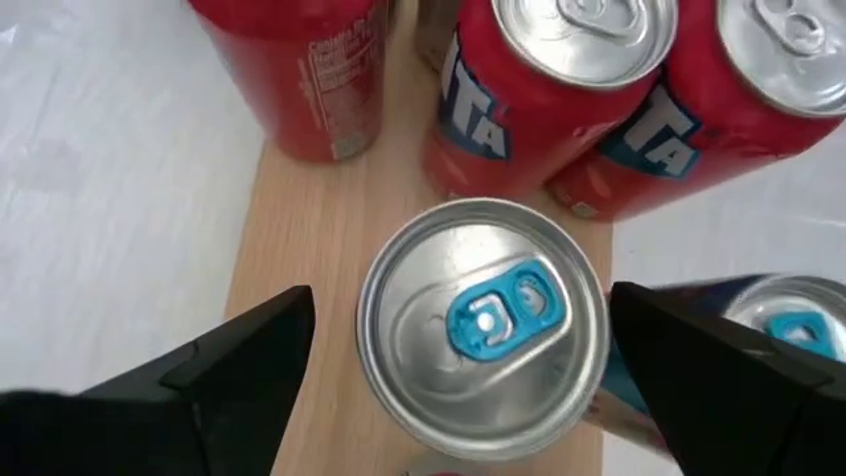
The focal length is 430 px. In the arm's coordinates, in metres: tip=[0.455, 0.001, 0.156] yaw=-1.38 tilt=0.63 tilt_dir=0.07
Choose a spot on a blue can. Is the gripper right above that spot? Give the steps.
Blue can: pixel (483, 324)
Spot straight below the gripper: (460, 311)
Offset right in the image ≈ 0.003 m
Offset up in the image ≈ -0.004 m
Image right, in the arm's axes = (cos(yaw), sin(yaw)) = (cos(-1.38), sin(-1.38)) = (0.190, -0.982)
Image up, in the arm's axes = (-sin(yaw), cos(yaw)) = (0.982, 0.190)
Move = offset right * image right + offset up * image up = 0.003 * (0.190, -0.982) + (-0.004) * (0.982, 0.190) = (-0.003, -0.004) m
Goal = tip + move = (0.455, 0.001) + (-0.003, -0.004) = (0.452, -0.003) m
Length of the move = sqrt((-0.003)^2 + (-0.004)^2) = 0.005 m
Lined up (within 0.02 m)? 0.005 < 0.02, so yes
